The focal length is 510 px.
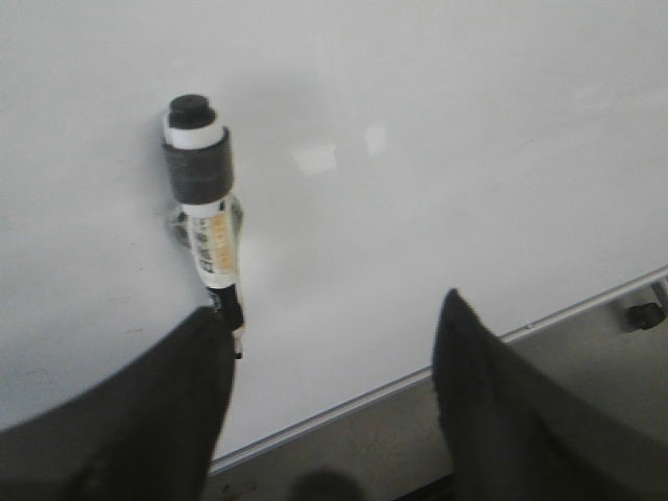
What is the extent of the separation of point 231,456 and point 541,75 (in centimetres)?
31.6

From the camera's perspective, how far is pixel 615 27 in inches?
9.88

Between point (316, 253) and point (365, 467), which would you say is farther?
point (365, 467)

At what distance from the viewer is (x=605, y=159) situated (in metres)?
0.315

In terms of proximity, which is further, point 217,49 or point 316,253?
point 316,253

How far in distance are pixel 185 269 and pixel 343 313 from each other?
10.9 centimetres

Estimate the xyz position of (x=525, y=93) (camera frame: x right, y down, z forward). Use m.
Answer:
(0.095, -0.067, 0.256)

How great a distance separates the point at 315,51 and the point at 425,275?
0.169m

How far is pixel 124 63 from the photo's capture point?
17.4 centimetres

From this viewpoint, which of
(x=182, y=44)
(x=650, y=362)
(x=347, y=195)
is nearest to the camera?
(x=182, y=44)

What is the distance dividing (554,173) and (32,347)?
29.0cm

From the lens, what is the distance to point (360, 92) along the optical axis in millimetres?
219

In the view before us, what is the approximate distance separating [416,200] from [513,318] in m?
0.181

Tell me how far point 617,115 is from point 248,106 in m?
0.215

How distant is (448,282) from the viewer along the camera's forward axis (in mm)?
336

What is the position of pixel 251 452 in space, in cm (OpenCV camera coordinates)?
(-6.1, 16.2, 37.2)

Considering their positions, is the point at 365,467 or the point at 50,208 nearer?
the point at 50,208

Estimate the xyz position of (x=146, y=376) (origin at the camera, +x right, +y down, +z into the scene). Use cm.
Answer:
(-3.2, 2.5, 8.7)

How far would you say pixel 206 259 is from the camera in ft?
0.698

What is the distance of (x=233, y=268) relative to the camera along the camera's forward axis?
0.222 m

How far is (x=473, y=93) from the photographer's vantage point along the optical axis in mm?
244

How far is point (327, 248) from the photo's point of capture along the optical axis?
0.890 feet

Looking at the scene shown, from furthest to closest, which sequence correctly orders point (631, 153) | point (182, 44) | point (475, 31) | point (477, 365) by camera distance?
1. point (631, 153)
2. point (475, 31)
3. point (182, 44)
4. point (477, 365)
